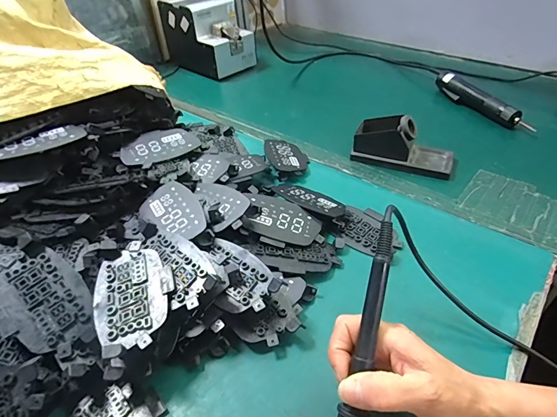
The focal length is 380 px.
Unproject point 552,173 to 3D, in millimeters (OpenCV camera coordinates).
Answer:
(414, -53, 539)

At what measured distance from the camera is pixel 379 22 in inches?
46.24

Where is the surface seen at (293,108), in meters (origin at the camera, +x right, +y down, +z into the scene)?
(0.032, -0.206, 0.776)

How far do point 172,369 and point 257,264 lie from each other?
122 millimetres

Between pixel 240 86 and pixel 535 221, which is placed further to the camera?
pixel 240 86

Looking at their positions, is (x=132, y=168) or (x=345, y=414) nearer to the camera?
(x=345, y=414)

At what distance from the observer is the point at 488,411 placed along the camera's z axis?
0.248 metres

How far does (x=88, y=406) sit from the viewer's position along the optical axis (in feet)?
1.098

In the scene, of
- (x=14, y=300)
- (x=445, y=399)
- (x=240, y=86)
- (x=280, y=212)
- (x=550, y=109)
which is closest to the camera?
(x=445, y=399)

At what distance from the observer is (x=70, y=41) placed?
0.538 metres

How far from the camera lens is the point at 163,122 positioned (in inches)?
24.30

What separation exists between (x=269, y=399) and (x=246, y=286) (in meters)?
0.101

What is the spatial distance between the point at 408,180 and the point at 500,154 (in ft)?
0.581

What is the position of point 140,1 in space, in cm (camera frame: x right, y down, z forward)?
(-33.2, -50.3, 94.4)

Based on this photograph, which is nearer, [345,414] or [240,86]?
[345,414]

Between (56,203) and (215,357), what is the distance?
0.251m

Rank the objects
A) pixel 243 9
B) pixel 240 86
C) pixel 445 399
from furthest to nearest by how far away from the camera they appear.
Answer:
pixel 243 9
pixel 240 86
pixel 445 399

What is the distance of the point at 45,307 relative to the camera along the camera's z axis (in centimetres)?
35.1

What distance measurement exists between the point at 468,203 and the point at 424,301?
7.53 inches

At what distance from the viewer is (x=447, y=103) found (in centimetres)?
74.1

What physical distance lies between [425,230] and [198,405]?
1.053ft

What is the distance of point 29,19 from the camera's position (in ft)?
1.643

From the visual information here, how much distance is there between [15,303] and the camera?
352 mm
